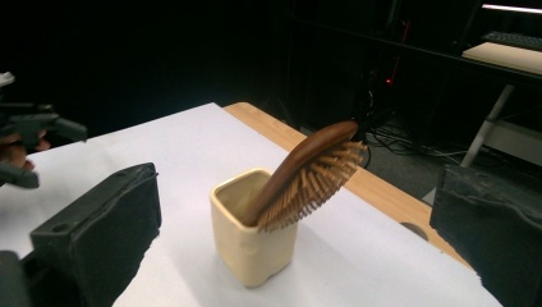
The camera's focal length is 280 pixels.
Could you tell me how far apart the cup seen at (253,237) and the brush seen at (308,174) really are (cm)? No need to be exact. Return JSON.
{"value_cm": 10}
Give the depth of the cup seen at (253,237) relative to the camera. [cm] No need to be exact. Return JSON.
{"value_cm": 27}
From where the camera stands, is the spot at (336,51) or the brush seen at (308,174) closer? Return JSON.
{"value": "brush seen at (308,174)"}
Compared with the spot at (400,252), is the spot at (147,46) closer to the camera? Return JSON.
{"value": false}
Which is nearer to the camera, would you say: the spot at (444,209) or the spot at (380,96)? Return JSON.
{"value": "spot at (444,209)"}
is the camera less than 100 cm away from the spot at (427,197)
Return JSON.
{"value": false}
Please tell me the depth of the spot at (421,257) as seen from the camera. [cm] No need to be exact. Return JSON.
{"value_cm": 37}
